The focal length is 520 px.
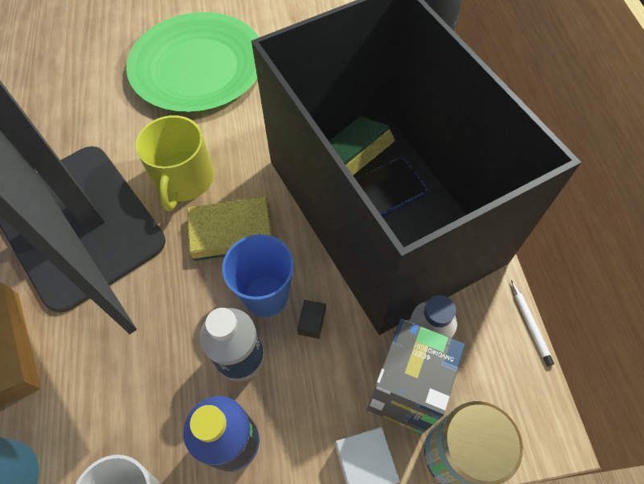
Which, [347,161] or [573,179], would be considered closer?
[347,161]

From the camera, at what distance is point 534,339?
24.69 inches

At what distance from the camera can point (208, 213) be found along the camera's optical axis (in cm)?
69.0

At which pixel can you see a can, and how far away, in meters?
(474, 447), 0.473 meters

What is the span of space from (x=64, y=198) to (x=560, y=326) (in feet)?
2.94

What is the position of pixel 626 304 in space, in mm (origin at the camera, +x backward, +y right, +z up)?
(-804, 472, -97)

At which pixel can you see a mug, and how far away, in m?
(173,149), 0.756 m

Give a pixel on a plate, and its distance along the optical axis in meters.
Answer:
[193, 62], 0.852 meters

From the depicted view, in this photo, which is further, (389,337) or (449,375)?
(389,337)

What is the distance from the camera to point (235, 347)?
0.53 meters

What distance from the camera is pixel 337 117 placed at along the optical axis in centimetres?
74.5

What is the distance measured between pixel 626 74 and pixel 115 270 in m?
0.74

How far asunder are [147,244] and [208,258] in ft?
0.28

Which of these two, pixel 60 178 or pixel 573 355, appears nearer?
pixel 60 178

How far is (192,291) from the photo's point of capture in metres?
0.67

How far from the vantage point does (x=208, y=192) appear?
737 millimetres

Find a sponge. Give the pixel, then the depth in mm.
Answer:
[225,226], 681 mm

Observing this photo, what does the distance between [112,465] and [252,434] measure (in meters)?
0.14

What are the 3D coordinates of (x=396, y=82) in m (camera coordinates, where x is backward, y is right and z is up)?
(-0.724, 0.104, 0.222)

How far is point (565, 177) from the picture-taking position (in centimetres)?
49.9

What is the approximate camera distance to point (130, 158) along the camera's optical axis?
766mm
